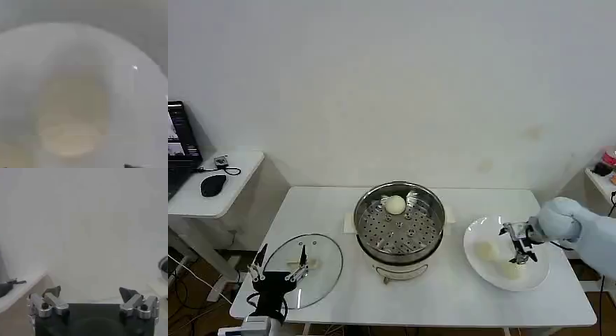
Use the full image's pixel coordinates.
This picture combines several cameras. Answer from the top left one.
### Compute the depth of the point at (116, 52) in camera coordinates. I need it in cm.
About 31 cm.

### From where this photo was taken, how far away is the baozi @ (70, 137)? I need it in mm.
Around 305 mm.

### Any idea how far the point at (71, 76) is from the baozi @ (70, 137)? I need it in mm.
I get 66 mm.

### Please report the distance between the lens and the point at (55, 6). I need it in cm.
31 cm.

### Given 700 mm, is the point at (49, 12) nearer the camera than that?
yes

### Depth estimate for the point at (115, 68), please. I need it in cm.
32 cm, roughly.

